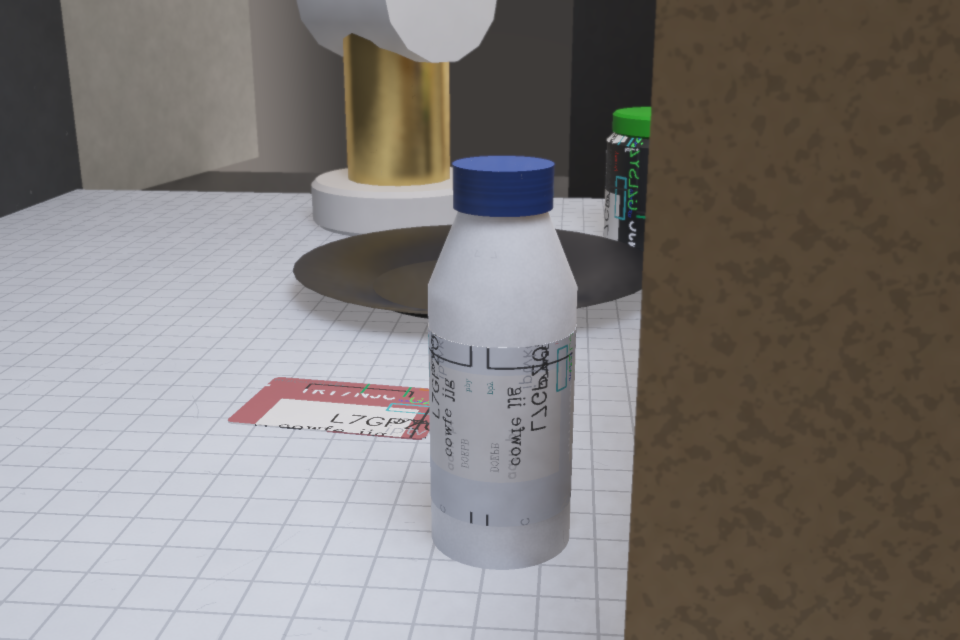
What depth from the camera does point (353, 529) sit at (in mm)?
334

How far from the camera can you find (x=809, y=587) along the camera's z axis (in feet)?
0.532

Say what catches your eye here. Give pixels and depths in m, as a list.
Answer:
- bottle (501, 370): 0.290 m

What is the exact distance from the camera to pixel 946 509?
0.505ft

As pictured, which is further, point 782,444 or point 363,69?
point 363,69

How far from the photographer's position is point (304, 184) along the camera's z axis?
15.585 ft

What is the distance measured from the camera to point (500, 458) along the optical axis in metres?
0.298

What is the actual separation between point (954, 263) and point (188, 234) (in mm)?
682

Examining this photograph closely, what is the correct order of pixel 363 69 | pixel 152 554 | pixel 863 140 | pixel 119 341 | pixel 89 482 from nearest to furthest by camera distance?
pixel 863 140 → pixel 152 554 → pixel 89 482 → pixel 119 341 → pixel 363 69

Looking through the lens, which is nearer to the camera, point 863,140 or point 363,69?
point 863,140

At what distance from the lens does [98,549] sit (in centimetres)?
32.1

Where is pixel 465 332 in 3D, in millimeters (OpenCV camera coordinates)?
(-4, 4, 289)

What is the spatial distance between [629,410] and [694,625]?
0.869ft

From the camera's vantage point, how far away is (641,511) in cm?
16.4

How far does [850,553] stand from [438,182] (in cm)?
63.7

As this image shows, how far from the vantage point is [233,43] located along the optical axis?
5.247 m

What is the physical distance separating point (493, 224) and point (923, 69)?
0.526ft

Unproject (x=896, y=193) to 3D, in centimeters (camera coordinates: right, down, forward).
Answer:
(5.9, -1.8, 14.2)
